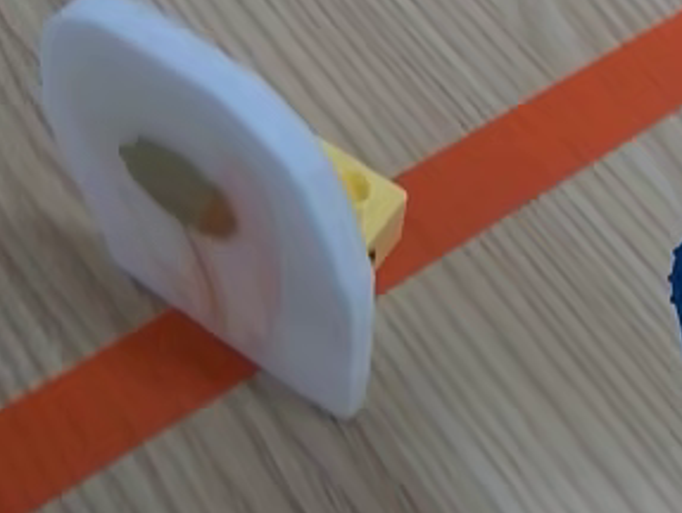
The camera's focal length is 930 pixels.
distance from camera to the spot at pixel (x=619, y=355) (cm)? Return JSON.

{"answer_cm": 17.7}

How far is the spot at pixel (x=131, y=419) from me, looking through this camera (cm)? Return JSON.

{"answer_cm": 17.3}

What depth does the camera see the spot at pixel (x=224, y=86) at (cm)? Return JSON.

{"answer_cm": 10.4}

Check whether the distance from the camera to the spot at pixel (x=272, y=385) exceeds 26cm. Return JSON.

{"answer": false}

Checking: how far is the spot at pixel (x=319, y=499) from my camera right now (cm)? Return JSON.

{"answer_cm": 16.7}

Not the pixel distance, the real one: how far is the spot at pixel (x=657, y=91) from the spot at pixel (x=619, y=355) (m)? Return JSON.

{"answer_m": 0.062}

